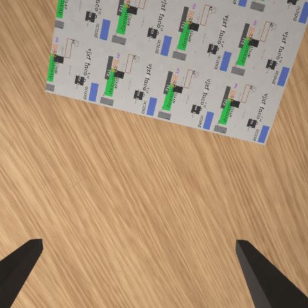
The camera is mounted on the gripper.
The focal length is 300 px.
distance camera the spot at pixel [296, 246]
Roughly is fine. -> 44 centimeters
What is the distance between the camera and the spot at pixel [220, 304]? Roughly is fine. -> 47 centimeters
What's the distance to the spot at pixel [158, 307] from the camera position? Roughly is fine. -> 47 centimeters
